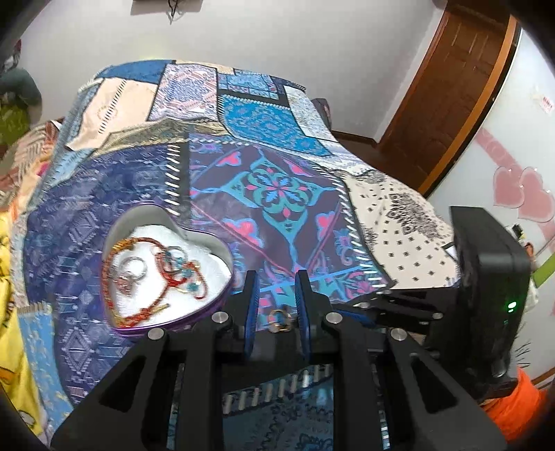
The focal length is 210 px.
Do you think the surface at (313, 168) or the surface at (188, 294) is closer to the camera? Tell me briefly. Going with the surface at (188, 294).
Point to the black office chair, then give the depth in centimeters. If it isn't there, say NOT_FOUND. NOT_FOUND
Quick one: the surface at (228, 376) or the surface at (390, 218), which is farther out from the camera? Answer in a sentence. The surface at (390, 218), it's more distant.
